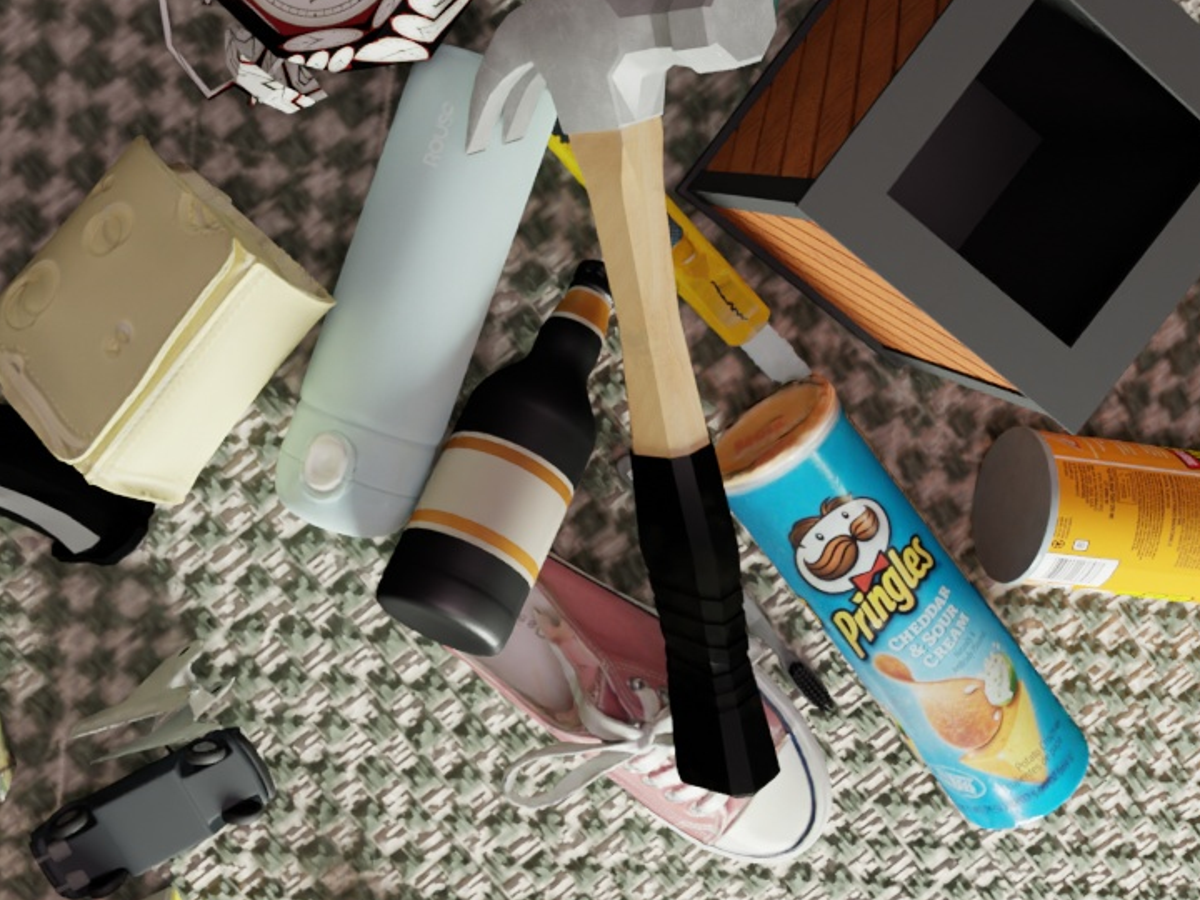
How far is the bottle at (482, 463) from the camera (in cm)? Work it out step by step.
Opposite edges: (602, 267), (430, 641)
Physical span across the view ≈ 17.8 cm
Apparent span = √((602 − 430)² + (641 − 267)²) = 412 px
Focal length ≈ 1530 px
Distance from the camera = focal length × physical span ÷ apparent span = 1530 × 17.8 ÷ 412 = 66.1 cm
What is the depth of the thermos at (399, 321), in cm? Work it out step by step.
Opposite edges: (482, 58), (321, 529)
Physical span across the view ≈ 21.4 cm
Apparent span = √((482 − 321)² + (529 − 58)²) = 498 px
Distance from the camera = focal length × physical span ÷ apparent span = 1530 × 21.4 ÷ 498 = 65.7 cm
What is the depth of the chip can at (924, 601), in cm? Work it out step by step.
Opposite edges: (753, 404), (1059, 807)
Physical span across the view ≈ 23.7 cm
Apparent span = √((1059 − 753)² + (807 − 404)²) = 506 px
Distance from the camera = focal length × physical span ÷ apparent span = 1530 × 23.7 ÷ 506 = 71.7 cm
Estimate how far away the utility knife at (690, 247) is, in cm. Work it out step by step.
Opposite edges: (561, 133), (785, 382)
Physical span across the view ≈ 15.4 cm
Apparent span = √((785 − 561)² + (382 − 133)²) = 335 px
Distance from the camera = focal length × physical span ÷ apparent span = 1530 × 15.4 ÷ 335 = 70.3 cm
